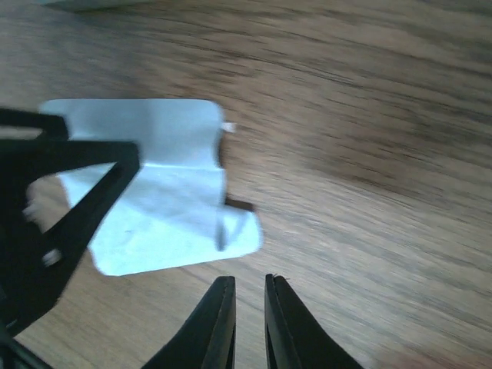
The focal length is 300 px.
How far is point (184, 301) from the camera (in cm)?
18.9
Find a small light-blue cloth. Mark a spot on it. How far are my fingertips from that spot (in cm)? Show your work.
Where the fingertips would meet: pixel (249, 292), depth ~ 9.5 cm
Small light-blue cloth: pixel (171, 221), depth ~ 17.7 cm
Forward = object depth - fingertip depth = 17.7 - 9.5 = 8.2 cm
Right of the fingertips ~ -4.4 cm
Down from the fingertips ~ -1.3 cm
Distance = sqrt(forward**2 + right**2 + down**2) = sqrt(8.2**2 + (-4.4)**2 + (-1.3)**2) = 9.4 cm
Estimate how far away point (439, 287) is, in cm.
12.5
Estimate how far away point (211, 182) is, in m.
0.16
